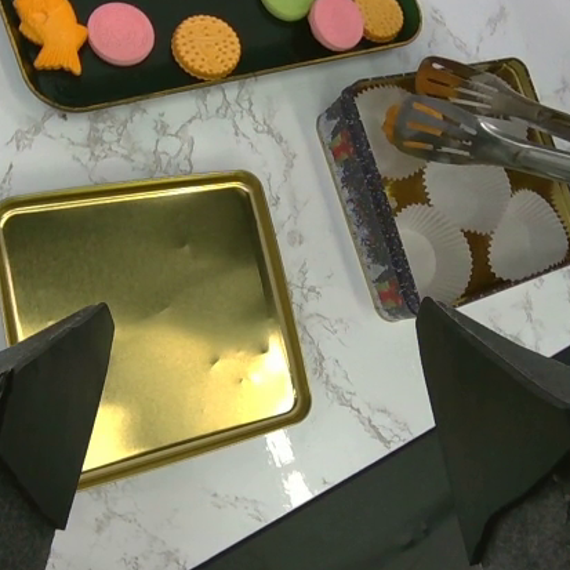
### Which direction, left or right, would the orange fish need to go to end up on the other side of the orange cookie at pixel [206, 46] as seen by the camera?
right

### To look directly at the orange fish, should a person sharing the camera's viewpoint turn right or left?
left

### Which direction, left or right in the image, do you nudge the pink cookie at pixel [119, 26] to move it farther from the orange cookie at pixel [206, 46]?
left

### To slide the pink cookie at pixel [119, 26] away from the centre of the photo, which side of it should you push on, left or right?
right

